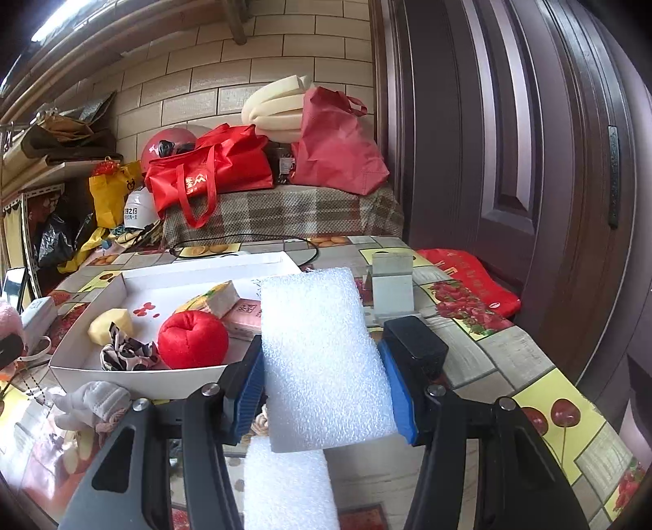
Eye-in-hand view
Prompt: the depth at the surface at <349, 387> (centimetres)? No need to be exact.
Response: 10

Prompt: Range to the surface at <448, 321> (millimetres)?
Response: 284

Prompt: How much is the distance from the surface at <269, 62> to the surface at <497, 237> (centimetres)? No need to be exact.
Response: 106

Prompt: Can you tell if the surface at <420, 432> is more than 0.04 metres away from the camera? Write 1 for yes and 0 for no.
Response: 1

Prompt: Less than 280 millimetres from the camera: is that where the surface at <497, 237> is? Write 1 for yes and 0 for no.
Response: 0

